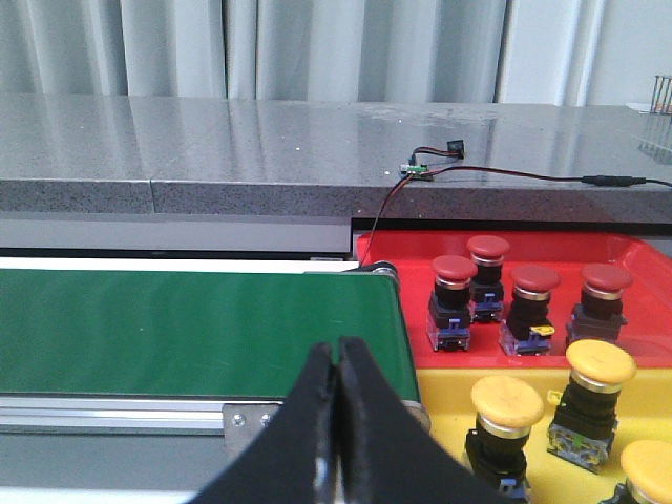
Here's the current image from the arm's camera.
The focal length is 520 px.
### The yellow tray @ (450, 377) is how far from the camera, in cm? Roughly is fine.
38 centimetres.

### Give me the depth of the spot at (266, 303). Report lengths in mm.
381 millimetres.

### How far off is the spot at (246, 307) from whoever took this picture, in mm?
376 millimetres.

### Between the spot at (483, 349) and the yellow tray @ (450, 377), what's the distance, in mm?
87 millimetres.

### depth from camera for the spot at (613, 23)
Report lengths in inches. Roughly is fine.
43 inches.

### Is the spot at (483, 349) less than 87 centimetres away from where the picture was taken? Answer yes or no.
Yes.

